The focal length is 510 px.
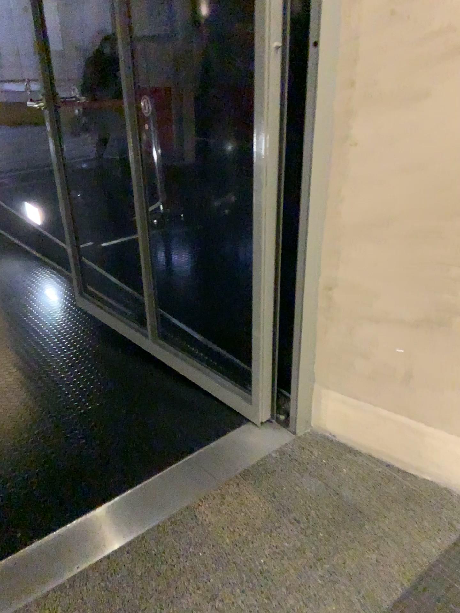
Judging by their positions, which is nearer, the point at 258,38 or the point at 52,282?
the point at 258,38

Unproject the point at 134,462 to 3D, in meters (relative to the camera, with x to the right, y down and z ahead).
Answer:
(-0.33, 0.56, 1.76)

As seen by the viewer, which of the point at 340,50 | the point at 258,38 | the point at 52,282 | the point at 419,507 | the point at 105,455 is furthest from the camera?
the point at 52,282

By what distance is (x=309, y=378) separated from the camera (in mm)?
1802

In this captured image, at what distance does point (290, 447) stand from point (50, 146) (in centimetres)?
176

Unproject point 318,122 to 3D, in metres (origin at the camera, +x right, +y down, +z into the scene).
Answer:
(0.24, -0.47, 1.35)

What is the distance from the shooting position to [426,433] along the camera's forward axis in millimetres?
1603

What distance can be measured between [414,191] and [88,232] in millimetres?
2011

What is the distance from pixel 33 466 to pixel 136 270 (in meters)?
0.99

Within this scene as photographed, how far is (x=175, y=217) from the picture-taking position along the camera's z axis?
6.30ft

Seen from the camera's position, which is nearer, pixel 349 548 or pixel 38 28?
pixel 349 548

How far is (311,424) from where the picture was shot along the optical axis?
1.88 meters

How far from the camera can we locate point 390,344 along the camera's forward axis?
5.13 ft

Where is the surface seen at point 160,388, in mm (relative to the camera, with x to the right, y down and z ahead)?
(-290, 374, 2160)

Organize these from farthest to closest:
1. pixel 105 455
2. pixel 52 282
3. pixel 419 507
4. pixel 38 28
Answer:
1. pixel 52 282
2. pixel 38 28
3. pixel 105 455
4. pixel 419 507

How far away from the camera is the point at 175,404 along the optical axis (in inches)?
80.7

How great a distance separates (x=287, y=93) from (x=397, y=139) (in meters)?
0.31

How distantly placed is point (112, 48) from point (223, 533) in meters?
1.69

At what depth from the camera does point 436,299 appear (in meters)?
1.40

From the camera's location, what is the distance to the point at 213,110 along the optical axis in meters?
1.76

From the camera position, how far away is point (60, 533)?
58.9 inches

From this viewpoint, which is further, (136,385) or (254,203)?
(136,385)

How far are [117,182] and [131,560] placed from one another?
156 cm
